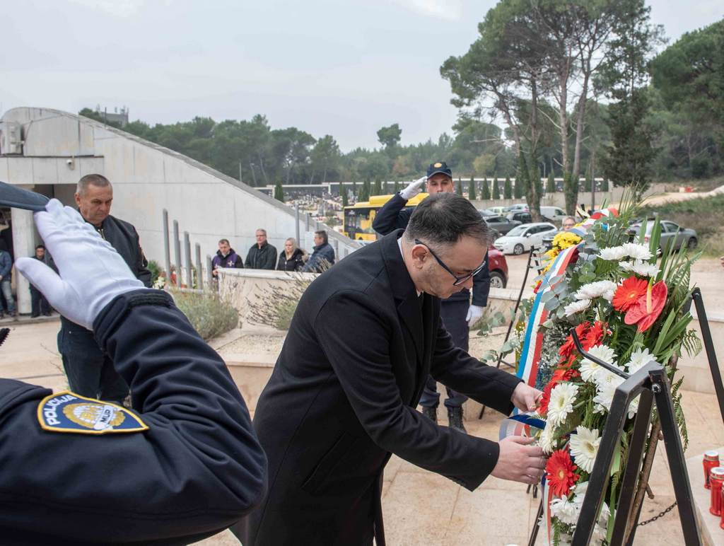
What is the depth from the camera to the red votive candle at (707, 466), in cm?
304.5
